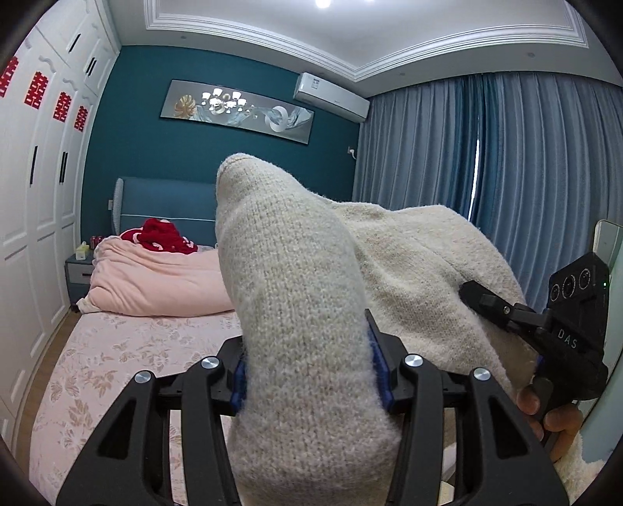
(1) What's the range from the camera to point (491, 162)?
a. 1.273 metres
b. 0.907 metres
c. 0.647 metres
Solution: a
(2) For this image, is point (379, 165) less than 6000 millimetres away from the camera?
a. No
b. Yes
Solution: b
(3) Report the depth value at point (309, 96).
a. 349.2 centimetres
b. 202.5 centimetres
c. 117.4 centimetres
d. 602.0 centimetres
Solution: b
